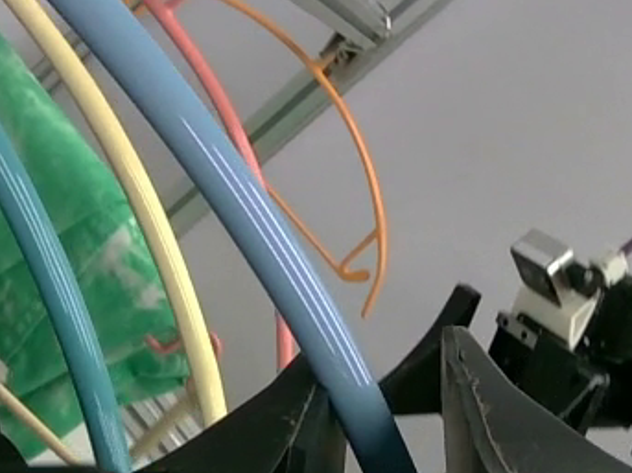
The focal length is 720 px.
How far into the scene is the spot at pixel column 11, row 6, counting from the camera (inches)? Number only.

9.5

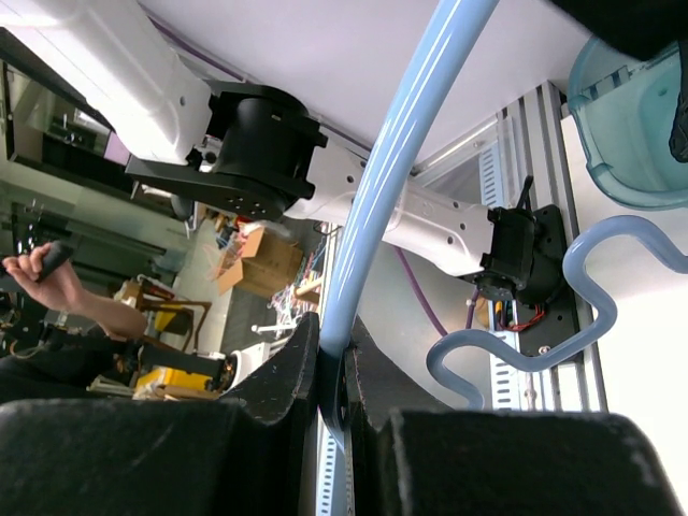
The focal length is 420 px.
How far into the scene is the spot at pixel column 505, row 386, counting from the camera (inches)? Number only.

20.1

